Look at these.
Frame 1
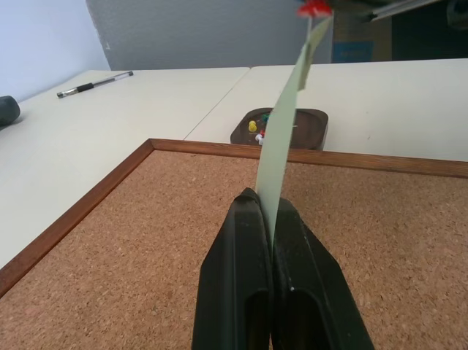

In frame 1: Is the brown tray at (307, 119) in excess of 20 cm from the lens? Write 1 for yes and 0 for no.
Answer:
1
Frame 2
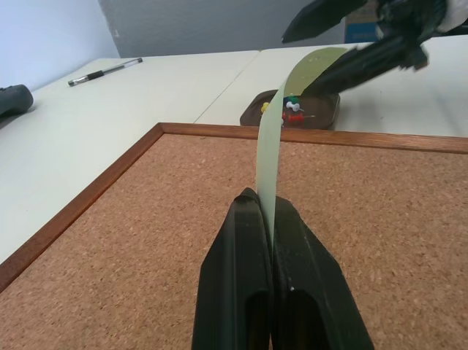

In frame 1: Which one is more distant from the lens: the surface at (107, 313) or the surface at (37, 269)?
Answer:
surface at (37, 269)
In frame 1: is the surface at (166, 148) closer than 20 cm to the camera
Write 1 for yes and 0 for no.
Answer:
0
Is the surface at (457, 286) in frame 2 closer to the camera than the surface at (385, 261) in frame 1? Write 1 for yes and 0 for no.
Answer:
1
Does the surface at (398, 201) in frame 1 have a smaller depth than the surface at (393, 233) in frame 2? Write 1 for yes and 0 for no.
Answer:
0
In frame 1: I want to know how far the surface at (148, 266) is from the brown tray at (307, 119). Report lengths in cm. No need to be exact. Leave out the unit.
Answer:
21
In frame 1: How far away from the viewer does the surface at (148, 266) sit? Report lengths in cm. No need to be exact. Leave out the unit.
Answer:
16
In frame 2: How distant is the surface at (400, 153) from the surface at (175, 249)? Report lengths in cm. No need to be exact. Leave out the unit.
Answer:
16
